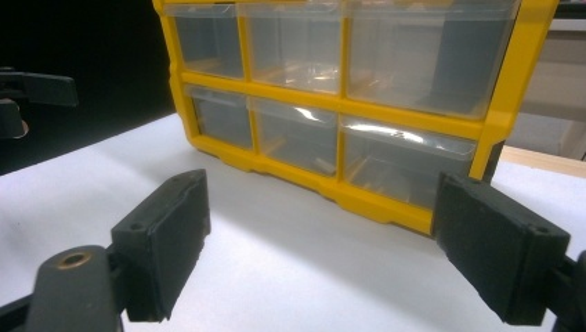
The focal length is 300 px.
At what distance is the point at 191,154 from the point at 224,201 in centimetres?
14.1

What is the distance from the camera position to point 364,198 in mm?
310

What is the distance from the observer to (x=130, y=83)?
0.55 meters

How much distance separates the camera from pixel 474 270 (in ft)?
0.26

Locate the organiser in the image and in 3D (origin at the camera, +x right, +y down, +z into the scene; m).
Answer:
(415, 121), at (0.101, -0.037, 0.247)

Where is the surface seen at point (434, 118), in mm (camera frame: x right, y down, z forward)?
(113, -38, 239)

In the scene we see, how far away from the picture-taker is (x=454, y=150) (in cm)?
23.7

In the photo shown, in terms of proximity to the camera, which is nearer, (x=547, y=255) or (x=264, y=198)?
(x=547, y=255)

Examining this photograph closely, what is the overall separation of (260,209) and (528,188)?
316 mm

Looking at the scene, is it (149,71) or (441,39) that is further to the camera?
(149,71)

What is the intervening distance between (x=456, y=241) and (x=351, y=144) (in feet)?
0.73

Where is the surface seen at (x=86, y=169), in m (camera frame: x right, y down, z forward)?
(-0.296, 0.005, 0.429)

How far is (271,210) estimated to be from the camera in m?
0.34

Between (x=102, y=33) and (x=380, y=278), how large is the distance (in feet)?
1.83

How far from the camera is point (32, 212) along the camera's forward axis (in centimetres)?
35.1

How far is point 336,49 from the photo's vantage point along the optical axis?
0.27 metres

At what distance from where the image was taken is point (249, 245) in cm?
29.2

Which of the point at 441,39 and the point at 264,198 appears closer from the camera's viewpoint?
the point at 441,39
